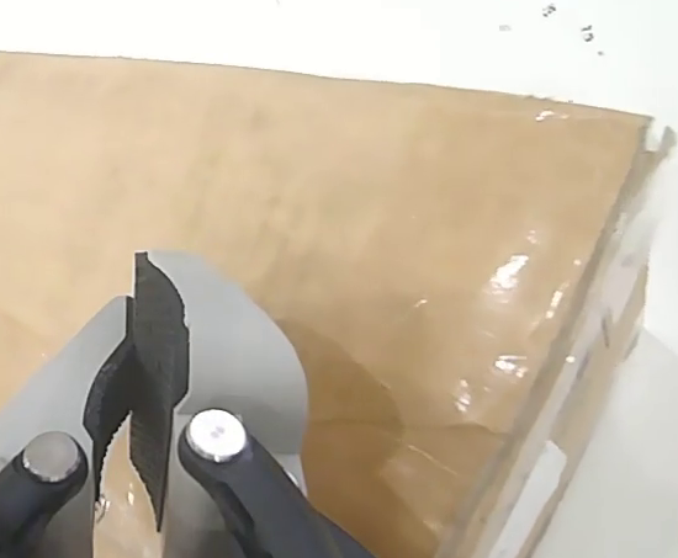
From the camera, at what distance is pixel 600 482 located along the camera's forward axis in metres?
0.241

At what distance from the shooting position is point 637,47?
0.272 metres

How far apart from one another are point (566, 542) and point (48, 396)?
0.212m

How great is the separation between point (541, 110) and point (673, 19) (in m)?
0.194

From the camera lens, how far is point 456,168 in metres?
0.122

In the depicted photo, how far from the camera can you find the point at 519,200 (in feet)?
0.377

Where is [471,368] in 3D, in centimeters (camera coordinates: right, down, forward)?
(2.2, 1.6, 11.3)

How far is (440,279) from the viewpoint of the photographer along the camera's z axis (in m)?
0.119

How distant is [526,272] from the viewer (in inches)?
4.41

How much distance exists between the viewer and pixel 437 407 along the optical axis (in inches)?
4.51

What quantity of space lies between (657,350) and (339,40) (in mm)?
206

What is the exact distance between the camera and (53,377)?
0.093 m

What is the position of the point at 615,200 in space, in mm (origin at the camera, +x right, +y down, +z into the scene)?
(42, -12, 109)

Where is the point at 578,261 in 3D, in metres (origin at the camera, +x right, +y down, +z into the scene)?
(0.037, -0.003, 0.109)

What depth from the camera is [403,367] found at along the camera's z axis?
0.118m
